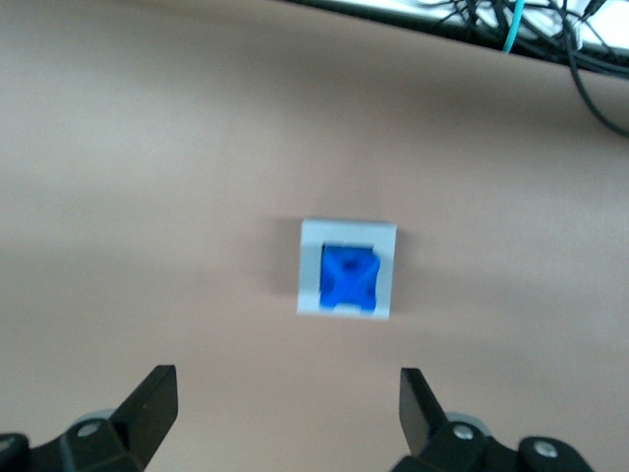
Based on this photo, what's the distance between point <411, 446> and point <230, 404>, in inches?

15.6

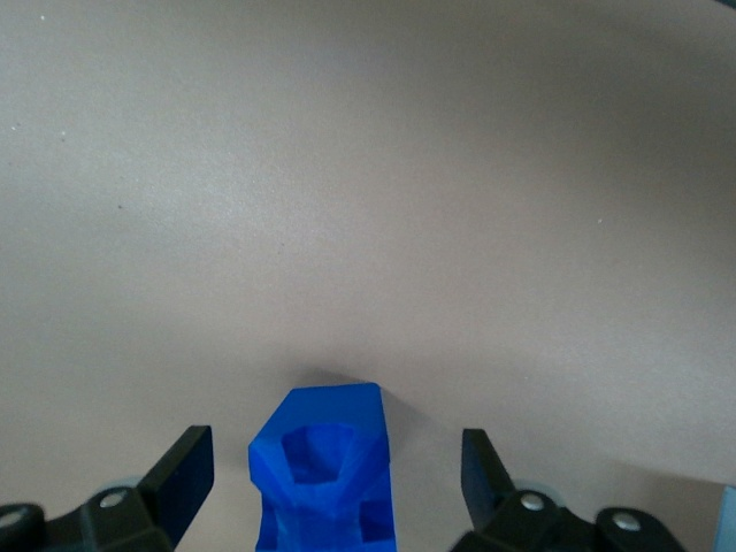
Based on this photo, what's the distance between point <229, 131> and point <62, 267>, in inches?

4.2

